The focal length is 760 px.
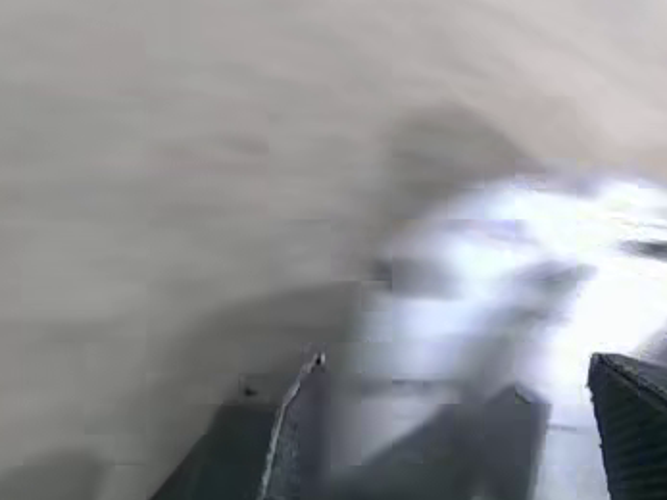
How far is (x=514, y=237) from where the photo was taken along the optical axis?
148mm

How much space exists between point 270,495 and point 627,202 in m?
0.132

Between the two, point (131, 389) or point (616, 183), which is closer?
point (131, 389)

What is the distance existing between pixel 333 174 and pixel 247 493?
121mm

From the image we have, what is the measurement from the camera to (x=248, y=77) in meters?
0.191

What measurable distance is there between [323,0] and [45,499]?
0.539ft

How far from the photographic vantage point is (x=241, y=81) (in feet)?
0.620

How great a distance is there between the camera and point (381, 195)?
7.34 inches

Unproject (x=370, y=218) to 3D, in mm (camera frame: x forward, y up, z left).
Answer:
(179, 7, -9)

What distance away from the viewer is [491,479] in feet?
0.364

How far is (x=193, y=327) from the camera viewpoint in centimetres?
14.0

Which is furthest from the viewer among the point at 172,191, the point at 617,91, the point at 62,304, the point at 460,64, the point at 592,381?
the point at 617,91

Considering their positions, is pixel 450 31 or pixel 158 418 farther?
pixel 450 31

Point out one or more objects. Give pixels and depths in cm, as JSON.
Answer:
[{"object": "blurred silver housing", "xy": [546, 293], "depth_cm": 13.5}]

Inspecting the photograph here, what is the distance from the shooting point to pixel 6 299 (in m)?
0.128

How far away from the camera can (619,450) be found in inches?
3.71

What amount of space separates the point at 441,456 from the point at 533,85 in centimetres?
17.7

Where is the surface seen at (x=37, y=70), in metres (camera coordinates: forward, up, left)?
(0.161, 0.036, 0.060)
